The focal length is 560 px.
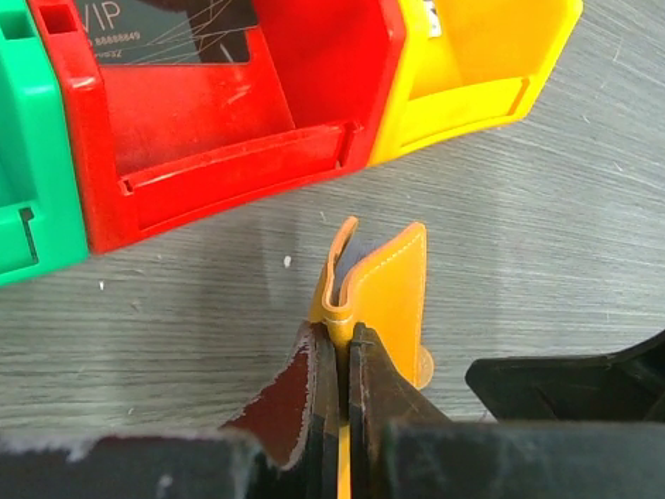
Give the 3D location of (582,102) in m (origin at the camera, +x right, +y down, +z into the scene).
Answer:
(0.178, -0.105, 0.392)

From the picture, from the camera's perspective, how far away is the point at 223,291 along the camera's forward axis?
0.782 feet

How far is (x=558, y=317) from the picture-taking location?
353mm

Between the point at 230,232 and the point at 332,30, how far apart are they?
9.3 centimetres

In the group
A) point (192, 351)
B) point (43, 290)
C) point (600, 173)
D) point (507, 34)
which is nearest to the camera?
point (43, 290)

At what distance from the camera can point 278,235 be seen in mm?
255

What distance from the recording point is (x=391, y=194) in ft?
0.958

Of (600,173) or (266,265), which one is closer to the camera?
(266,265)

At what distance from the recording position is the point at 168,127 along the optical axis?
23.2 cm

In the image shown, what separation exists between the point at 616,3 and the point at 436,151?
243mm

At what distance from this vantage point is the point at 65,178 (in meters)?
0.159

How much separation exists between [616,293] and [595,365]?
8.83 inches

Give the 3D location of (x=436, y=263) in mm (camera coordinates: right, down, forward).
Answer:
(58, 8, 304)

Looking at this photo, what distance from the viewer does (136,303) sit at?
219 millimetres

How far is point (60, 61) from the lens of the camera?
141 mm

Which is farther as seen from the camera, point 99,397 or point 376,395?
point 99,397

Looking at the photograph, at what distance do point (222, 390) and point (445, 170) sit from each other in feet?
0.565

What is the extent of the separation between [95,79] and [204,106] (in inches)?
3.82

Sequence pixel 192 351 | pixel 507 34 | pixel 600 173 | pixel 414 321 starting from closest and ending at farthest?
pixel 414 321 → pixel 192 351 → pixel 507 34 → pixel 600 173

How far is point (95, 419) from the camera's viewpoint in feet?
0.677

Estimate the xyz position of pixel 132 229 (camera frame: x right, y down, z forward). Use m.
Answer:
(-0.066, -0.006, 0.185)

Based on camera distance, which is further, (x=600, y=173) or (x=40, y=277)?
(x=600, y=173)

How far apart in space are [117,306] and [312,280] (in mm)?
87
